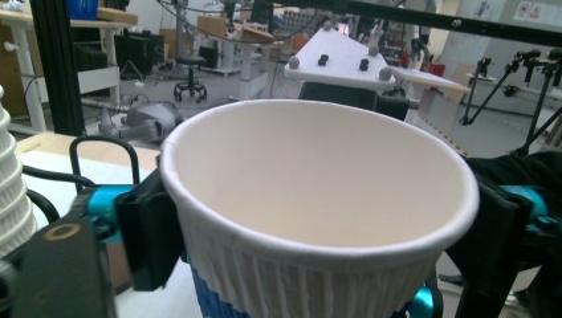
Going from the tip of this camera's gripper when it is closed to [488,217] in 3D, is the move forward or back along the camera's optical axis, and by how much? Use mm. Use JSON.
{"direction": "back", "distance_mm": 43}

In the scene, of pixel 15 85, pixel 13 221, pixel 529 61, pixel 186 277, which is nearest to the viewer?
pixel 13 221

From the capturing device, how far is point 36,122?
6.092 ft

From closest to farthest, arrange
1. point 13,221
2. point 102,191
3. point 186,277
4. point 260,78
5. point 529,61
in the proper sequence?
point 102,191
point 13,221
point 186,277
point 529,61
point 260,78

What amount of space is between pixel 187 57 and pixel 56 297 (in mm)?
3398

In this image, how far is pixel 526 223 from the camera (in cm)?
6.7

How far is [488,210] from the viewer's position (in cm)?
7.1

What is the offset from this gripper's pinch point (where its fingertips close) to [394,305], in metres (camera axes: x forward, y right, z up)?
(-0.053, 0.014, -0.024)

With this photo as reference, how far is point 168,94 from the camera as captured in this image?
321.2 cm

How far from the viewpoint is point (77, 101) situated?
119.0 centimetres

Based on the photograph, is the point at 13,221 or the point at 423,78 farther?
the point at 423,78

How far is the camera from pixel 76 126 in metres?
1.208

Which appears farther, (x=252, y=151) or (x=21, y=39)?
(x=21, y=39)

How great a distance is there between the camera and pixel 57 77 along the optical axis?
1.107 meters

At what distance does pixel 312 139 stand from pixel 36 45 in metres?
2.361

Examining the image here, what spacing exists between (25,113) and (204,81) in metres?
2.217

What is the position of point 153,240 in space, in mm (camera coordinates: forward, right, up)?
(71, -32, -20)

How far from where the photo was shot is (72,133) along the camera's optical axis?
1.206 metres

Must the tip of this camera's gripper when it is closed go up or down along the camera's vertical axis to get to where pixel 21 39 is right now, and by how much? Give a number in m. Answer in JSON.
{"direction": "up", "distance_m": 0.696}

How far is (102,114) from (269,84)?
1965 mm

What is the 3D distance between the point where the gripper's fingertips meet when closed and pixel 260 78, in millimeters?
3097

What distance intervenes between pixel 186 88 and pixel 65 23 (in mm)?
2234

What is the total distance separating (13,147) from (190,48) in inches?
171.32

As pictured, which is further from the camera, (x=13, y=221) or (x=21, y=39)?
(x=21, y=39)

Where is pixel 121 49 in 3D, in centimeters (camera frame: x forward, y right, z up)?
(358.1, -200.5, 137.0)

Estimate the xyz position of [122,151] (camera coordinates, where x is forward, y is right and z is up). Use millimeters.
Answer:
(562, -311, 14)

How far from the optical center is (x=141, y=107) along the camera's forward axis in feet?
6.253
